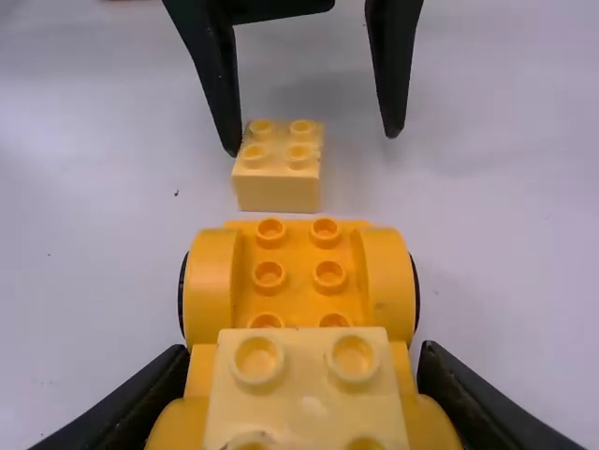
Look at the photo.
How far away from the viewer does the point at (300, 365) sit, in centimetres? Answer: 7 centimetres
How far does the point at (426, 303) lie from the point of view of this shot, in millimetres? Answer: 119 millimetres
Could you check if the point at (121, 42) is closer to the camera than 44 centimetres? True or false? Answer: True
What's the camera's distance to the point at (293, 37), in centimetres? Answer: 25 centimetres
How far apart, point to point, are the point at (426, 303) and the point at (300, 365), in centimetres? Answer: 7 centimetres
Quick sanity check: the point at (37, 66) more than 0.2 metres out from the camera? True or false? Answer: True
